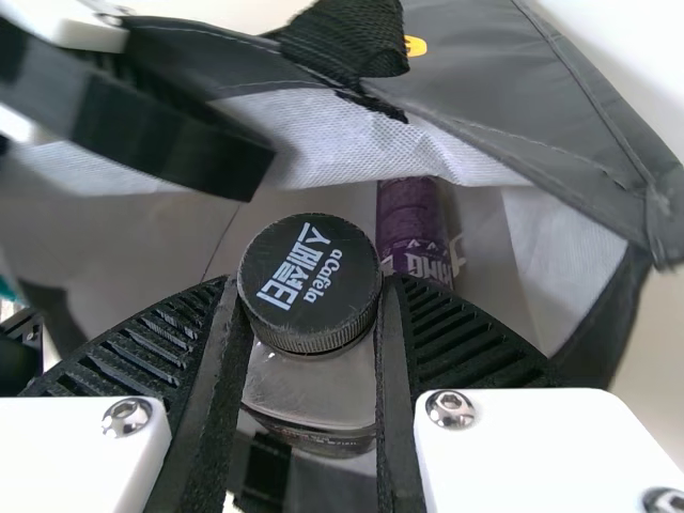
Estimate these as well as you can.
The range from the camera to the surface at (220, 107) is 0.147 m.
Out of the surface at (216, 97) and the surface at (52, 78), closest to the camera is the surface at (52, 78).
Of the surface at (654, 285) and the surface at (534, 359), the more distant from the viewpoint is the surface at (654, 285).
